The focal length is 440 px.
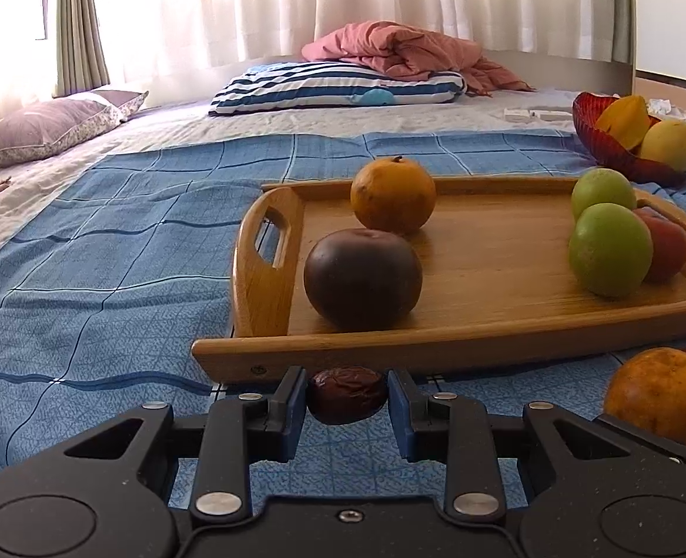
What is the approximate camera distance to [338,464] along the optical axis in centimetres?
16.8

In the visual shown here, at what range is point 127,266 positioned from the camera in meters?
0.328

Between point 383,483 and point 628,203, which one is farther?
point 628,203

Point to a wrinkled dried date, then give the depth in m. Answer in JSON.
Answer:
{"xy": [347, 392], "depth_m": 0.125}

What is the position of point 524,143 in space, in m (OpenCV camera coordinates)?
(0.281, -0.210, 0.618)

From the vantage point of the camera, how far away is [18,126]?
3.121ft

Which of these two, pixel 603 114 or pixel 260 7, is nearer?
pixel 603 114

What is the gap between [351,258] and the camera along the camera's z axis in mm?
220

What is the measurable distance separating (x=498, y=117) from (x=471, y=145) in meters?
0.373

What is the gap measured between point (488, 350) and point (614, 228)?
114 mm

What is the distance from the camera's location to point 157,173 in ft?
1.794

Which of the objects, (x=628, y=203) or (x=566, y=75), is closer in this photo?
(x=628, y=203)

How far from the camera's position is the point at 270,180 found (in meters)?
0.479

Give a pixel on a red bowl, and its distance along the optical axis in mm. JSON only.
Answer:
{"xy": [602, 138], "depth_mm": 497}

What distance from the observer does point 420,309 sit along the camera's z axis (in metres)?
0.254

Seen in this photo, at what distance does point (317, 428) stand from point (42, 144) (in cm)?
116.2

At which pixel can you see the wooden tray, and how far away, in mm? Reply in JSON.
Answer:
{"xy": [499, 276], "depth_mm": 281}

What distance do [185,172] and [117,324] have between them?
1.183 ft

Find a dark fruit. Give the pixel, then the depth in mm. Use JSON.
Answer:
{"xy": [362, 278], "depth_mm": 218}

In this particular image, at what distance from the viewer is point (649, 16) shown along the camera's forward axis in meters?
1.157

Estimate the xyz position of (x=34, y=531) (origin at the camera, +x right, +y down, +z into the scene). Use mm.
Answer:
(-46, 38, 45)
